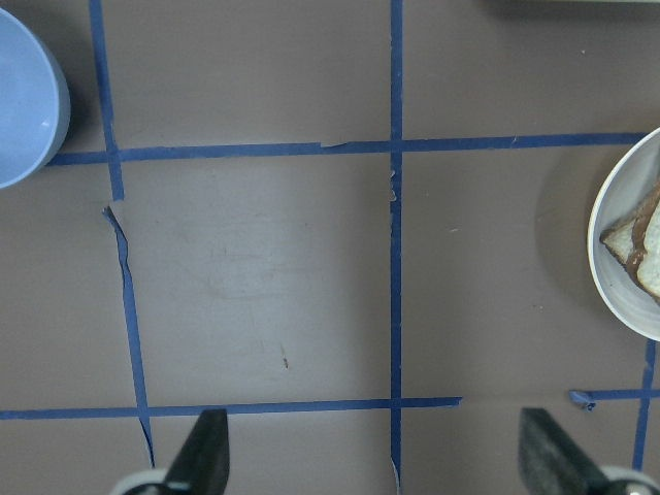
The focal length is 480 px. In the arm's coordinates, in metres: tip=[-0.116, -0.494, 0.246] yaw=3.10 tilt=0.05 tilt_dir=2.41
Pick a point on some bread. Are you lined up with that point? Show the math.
Bread: at (631, 239)
Going straight down, the gripper lands at: (338, 271)
Offset right in the image ~ 0.249 m
Offset up in the image ~ 0.023 m
Image right, in the arm's axes = (cos(yaw), sin(yaw)) = (cos(3.10), sin(3.10)) = (-0.999, 0.042)
Image up, in the arm's axes = (-sin(yaw), cos(yaw)) = (-0.042, -0.999)
Move = offset right * image right + offset up * image up = 0.249 * (-0.999, 0.042) + 0.023 * (-0.042, -0.999) = (-0.250, -0.013) m
Target = tip + move = (-0.116, -0.494) + (-0.250, -0.013) = (-0.366, -0.507) m
Length of the move = sqrt((-0.250)**2 + (-0.013)**2) = 0.250 m
Lined up (within 0.02 m)? 0.250 >= 0.02, so no
